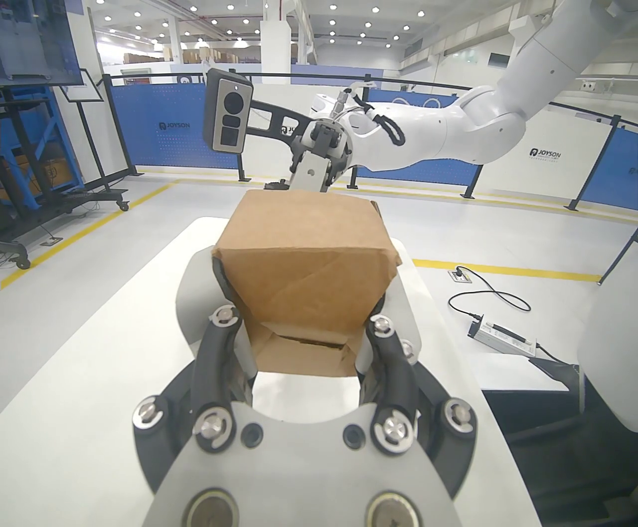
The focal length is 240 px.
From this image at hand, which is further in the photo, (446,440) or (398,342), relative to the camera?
(398,342)

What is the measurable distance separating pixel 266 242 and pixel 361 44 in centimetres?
720.9

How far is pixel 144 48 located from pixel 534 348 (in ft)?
20.14

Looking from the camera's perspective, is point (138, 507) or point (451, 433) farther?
point (138, 507)

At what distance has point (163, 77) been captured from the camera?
252.2 cm

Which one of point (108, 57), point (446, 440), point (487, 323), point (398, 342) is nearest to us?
point (446, 440)

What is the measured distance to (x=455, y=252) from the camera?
1.81 metres

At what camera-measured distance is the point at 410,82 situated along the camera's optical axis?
7.006 ft

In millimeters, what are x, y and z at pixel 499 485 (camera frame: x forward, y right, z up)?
(225, 206, -230)

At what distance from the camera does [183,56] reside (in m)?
3.75

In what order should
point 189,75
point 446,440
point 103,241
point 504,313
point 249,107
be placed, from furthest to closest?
point 189,75 > point 103,241 > point 504,313 > point 249,107 > point 446,440

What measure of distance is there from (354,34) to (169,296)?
7.07 m

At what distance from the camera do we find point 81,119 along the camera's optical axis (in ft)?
7.02

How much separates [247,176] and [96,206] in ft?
5.43

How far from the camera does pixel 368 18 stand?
15.696 feet

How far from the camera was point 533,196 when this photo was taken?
2854 millimetres

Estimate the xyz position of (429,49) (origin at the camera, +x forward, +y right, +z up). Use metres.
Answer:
(4.636, 2.590, 4.529)

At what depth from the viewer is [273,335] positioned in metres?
0.12

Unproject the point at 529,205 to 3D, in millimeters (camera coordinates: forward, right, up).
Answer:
(2673, 2652, 732)

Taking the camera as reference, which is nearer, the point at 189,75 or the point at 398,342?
the point at 398,342

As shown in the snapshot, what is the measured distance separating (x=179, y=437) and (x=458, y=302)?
159.4cm

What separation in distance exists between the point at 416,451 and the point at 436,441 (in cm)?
1.7

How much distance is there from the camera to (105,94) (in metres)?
2.54
